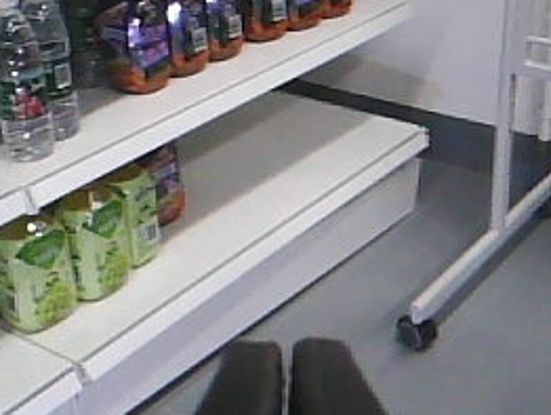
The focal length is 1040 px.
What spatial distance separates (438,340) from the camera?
5.425 ft

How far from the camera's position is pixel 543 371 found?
157.6 cm

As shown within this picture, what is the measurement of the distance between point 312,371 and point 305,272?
1671 mm

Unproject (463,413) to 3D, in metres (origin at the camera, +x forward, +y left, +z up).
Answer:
(1.499, -0.267, -0.294)

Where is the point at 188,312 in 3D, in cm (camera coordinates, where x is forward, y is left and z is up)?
(152.1, 12.7, -15.3)

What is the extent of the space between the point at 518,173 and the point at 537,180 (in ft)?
0.133

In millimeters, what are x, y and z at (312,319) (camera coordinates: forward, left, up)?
(1723, -60, -184)

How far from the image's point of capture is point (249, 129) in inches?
78.72

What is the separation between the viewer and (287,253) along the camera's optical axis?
170.5 cm

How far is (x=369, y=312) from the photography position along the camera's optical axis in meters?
1.727

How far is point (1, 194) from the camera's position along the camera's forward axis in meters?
1.277

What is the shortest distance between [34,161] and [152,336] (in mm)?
301

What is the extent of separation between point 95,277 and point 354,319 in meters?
0.458

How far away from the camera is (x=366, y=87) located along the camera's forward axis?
2247mm

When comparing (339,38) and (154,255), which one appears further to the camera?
(339,38)

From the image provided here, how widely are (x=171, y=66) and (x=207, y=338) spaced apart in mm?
418

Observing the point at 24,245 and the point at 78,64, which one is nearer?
the point at 24,245

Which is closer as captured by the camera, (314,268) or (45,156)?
(45,156)

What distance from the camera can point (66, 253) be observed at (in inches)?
56.67

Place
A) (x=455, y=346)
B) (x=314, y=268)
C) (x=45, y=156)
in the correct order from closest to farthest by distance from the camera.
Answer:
1. (x=45, y=156)
2. (x=455, y=346)
3. (x=314, y=268)

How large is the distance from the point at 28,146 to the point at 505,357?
0.786 m

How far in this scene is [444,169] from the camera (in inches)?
85.59

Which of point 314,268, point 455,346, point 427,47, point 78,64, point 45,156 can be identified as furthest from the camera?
point 427,47
